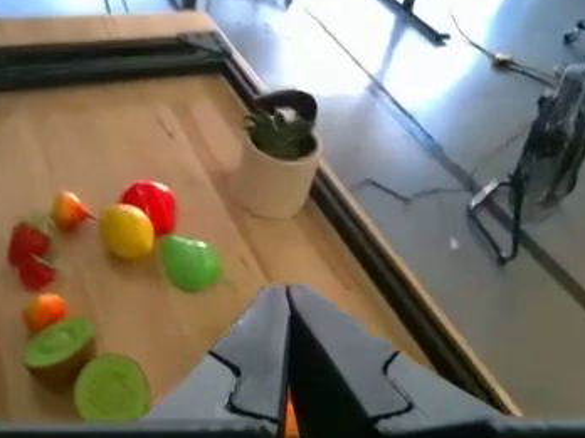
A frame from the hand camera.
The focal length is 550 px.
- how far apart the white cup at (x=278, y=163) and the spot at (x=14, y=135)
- around 11.3 inches
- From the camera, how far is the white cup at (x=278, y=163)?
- around 19.6 inches
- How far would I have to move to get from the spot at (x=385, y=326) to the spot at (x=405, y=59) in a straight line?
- around 100.3 inches
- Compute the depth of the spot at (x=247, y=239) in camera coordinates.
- around 20.3 inches
